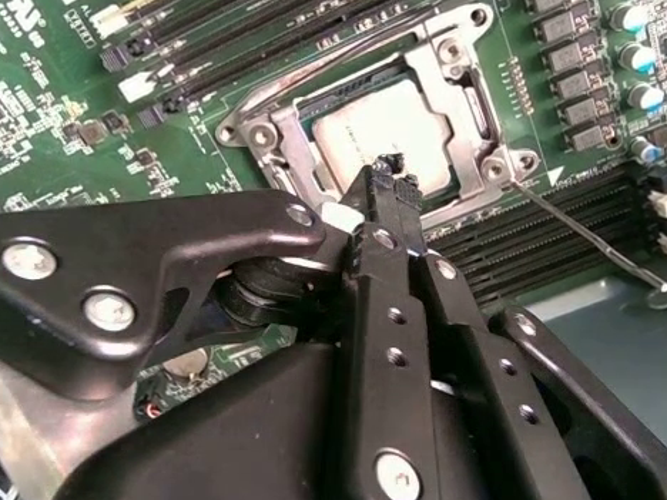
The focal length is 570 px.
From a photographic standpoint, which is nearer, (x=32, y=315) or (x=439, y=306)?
(x=32, y=315)

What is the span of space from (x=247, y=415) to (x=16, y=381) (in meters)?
0.028

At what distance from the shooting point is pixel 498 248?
22.3 cm

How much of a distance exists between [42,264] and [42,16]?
14.6 centimetres

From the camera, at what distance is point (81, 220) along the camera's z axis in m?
0.083

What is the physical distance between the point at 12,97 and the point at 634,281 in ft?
0.811

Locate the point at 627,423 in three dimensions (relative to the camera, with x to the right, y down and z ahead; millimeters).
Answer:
(53, 31, 100)

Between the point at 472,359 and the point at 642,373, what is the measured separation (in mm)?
132

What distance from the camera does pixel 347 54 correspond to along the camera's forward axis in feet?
0.531

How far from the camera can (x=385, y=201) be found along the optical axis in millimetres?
146

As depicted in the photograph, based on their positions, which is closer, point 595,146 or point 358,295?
point 358,295

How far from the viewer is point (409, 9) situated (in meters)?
0.180

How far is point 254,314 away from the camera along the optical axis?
0.371 feet

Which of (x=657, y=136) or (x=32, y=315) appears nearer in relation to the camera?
(x=32, y=315)

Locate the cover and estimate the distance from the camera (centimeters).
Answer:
(285, 153), 19.7 centimeters

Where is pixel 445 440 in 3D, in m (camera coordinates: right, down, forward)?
(0.016, 0.028, 0.083)

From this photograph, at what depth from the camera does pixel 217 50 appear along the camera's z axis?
183 millimetres

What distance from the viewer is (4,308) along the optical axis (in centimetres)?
6.6

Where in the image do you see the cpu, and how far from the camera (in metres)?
(357, 141), 0.195 metres
